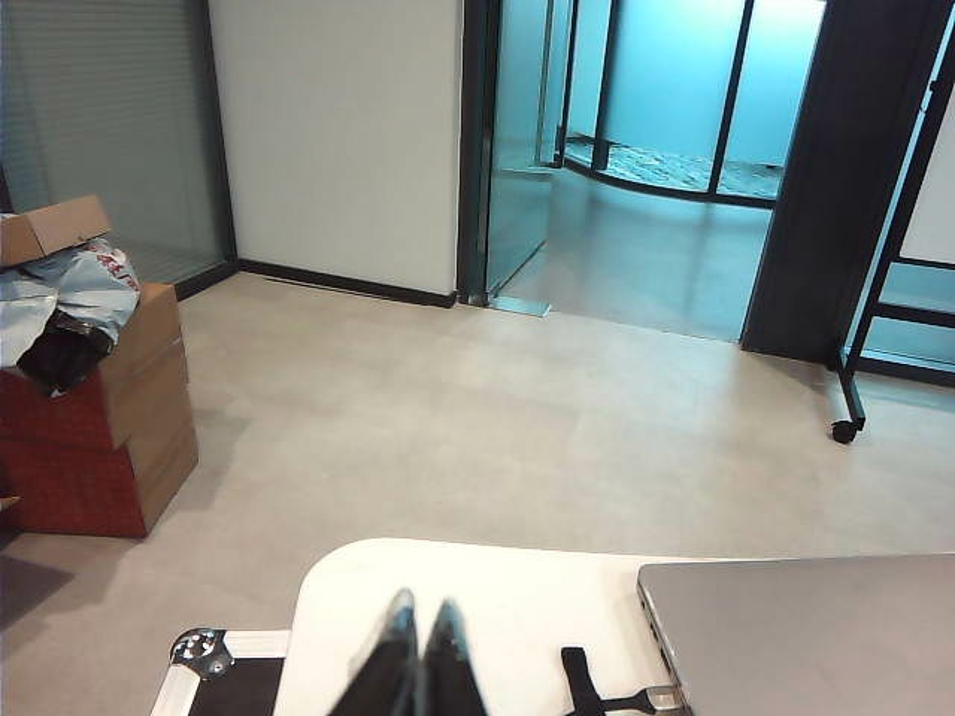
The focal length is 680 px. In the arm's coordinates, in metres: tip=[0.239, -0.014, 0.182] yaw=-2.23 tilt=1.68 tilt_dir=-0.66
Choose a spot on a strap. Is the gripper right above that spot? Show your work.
Strap: pixel (581, 679)
Going straight down, the gripper lands: below the picture
Error right in the picture ≈ 0.064 m
Error up in the picture ≈ 0.196 m
Picture right, in the arm's axes = (cos(yaw), sin(yaw)) = (cos(-2.23), sin(-2.23)) = (-0.612, -0.790)
Picture up, in the arm's axes = (-sin(yaw), cos(yaw)) = (0.790, -0.612)
Move = error right × picture right + error up × picture up = 0.064 × (-0.612, -0.790) + 0.196 × (0.790, -0.612) = (0.116, -0.171) m
Target = tip + move = (0.239, -0.014) + (0.116, -0.171) = (0.355, -0.185) m
Distance to move = √(0.116² + (-0.171)²) = 0.207 m
Lined up (within 0.02 m)? 0.207 ≥ 0.02, so no
